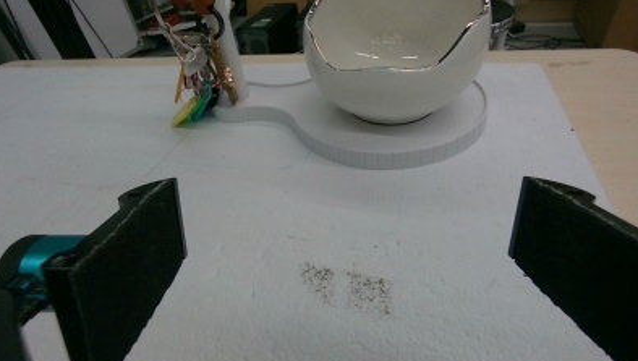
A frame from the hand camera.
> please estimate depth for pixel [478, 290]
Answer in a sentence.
I'd estimate 180 mm.
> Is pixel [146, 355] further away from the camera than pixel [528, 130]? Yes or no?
No.
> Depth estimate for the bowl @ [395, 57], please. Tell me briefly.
About 312 mm.
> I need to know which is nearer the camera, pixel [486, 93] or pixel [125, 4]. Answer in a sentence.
Pixel [486, 93] sits closer.
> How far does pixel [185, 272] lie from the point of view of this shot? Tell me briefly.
Depth: 207 mm.
